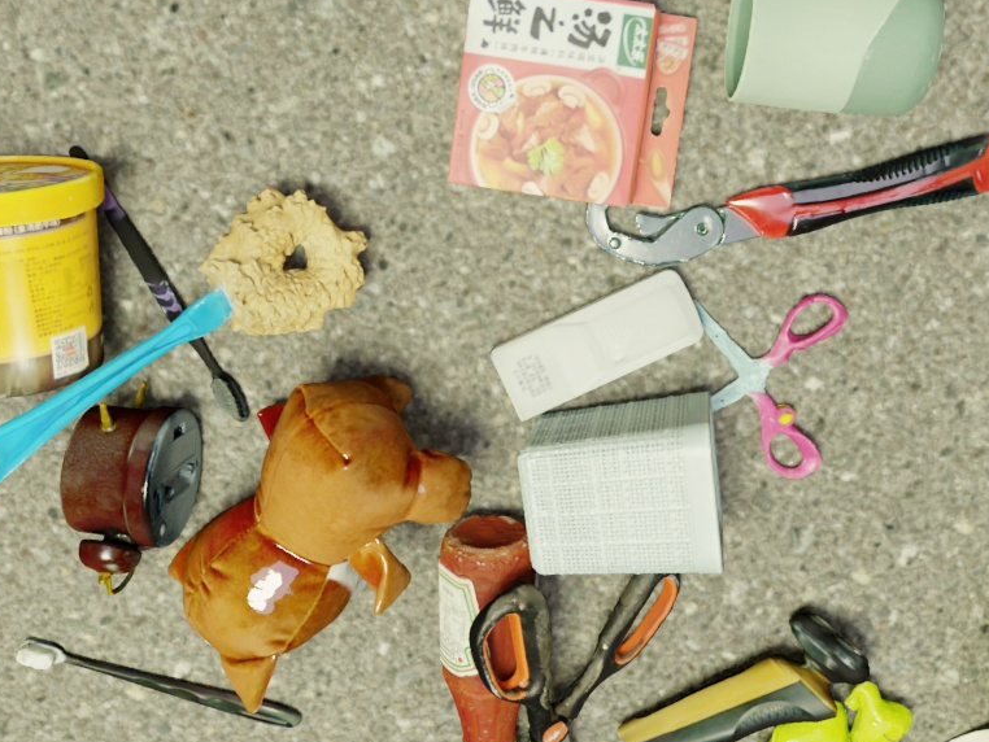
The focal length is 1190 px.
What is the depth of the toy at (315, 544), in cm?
69.9
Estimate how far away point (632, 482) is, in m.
0.658
